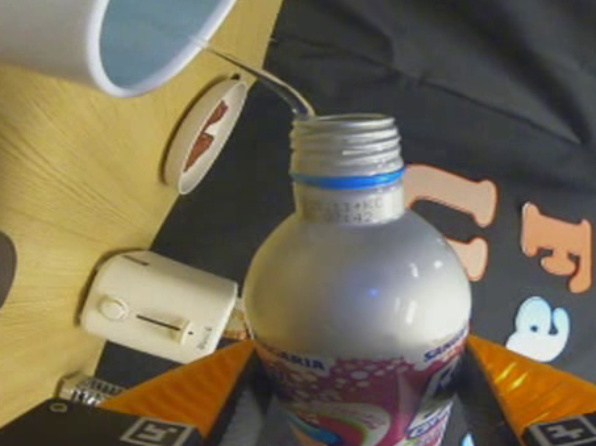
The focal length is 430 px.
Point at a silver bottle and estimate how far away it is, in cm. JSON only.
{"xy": [355, 294], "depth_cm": 9.6}
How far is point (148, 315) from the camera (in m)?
0.44
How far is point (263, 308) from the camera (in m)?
0.10
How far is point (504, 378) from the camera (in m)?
0.10
